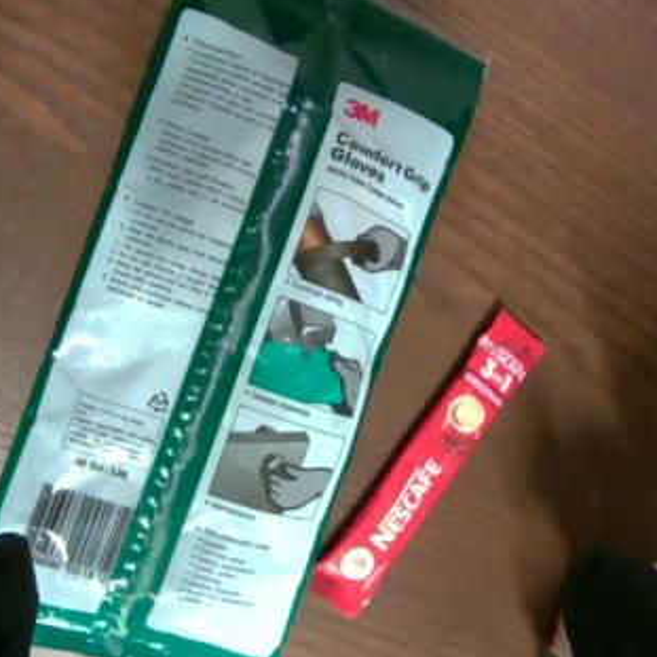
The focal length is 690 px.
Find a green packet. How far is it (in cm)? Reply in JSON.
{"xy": [305, 106], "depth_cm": 28.2}
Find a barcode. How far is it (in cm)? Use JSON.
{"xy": [74, 527], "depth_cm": 26.8}
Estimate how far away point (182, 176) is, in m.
0.273
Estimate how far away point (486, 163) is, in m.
0.324
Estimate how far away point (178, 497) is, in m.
0.276
